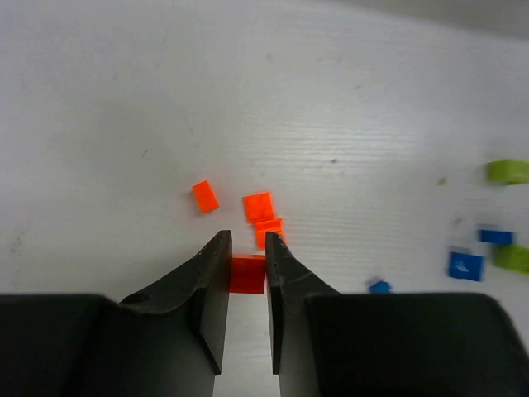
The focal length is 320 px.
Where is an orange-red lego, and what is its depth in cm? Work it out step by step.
Location: (202, 190)
Opposite edges: (199, 183), (211, 210)
Span in pixels = sqrt((211 - 199)**2 + (210 - 183)**2) = 30 px
Actual span ~ 1.5 cm
Depth = focal length * actual span / span in pixels = 320 * 1.5 / 30 = 16.0 cm
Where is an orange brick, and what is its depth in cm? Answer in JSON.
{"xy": [274, 225], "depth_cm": 18.5}
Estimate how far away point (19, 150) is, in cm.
17.5
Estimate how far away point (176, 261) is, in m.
0.183
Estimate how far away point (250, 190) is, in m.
0.188
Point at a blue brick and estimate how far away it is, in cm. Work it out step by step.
Location: (465, 266)
Opposite edges: (464, 279), (467, 254)
Span in pixels = sqrt((467 - 464)**2 + (279 - 254)**2) = 25 px
Actual span ~ 1.6 cm
Depth = focal length * actual span / span in pixels = 320 * 1.6 / 25 = 20.5 cm
